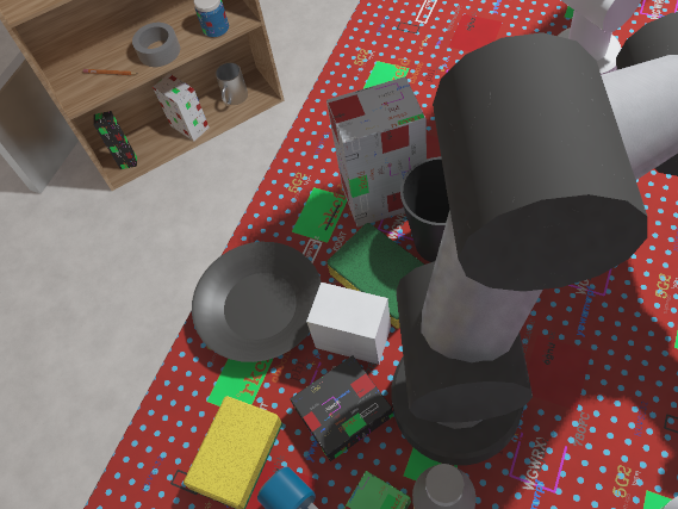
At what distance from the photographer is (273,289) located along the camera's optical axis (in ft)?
2.885

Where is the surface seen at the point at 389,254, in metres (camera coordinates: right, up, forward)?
(0.057, 0.000, 0.855)

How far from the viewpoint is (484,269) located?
0.423 m

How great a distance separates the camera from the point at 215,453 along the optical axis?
766 mm

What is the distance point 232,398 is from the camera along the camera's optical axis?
793mm

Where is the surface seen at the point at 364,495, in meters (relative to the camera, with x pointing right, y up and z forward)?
(0.024, -0.232, 0.735)

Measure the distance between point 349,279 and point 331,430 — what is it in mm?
170

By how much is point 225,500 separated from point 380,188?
14.53 inches

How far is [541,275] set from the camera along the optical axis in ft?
1.423

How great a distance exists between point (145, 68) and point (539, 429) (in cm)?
146.1

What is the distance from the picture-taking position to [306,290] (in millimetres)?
865

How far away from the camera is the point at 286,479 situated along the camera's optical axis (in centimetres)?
73.3

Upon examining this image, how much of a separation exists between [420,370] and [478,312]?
0.366 feet

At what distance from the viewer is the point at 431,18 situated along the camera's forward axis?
1.073m

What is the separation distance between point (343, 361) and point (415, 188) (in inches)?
8.16

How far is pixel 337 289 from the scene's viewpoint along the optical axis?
31.27 inches

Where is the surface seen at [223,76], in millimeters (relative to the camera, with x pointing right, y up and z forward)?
(-336, 516, 2172)
